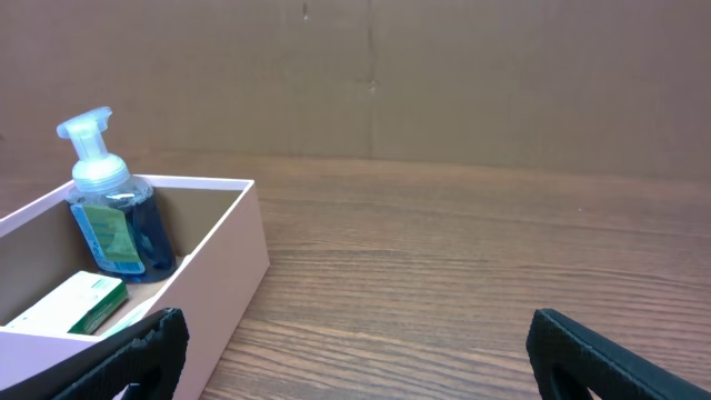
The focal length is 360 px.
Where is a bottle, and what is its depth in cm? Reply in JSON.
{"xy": [109, 199], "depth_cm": 32.6}
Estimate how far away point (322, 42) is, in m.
0.555
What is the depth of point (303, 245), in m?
0.426
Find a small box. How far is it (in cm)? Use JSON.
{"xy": [208, 296], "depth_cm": 26.7}
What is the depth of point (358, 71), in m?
0.567
